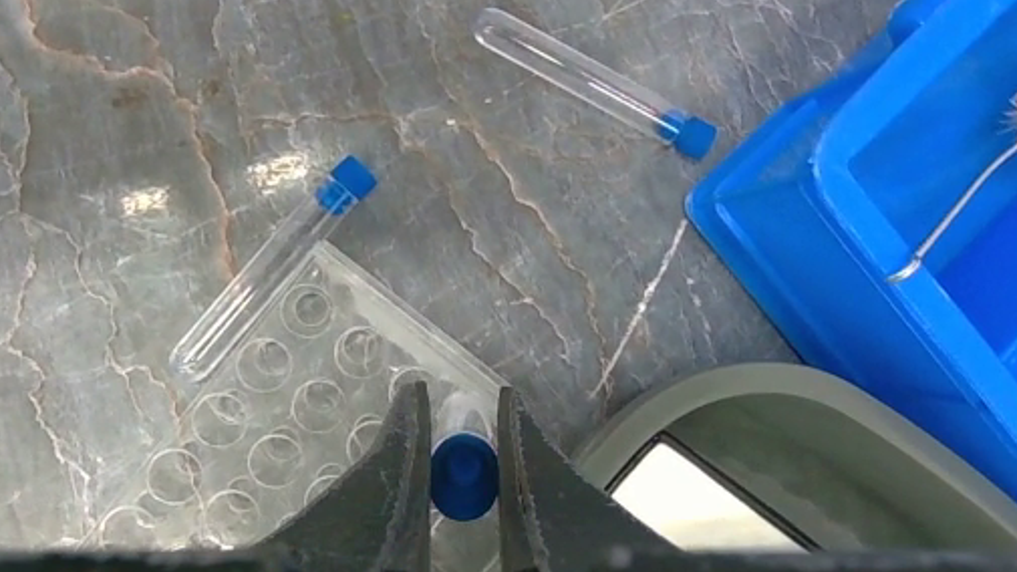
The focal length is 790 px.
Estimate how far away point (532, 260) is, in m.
0.262
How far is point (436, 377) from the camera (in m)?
0.254
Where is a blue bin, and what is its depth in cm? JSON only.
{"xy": [820, 204], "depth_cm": 19.4}
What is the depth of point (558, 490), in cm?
9.3
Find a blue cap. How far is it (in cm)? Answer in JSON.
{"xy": [464, 464], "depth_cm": 13.0}
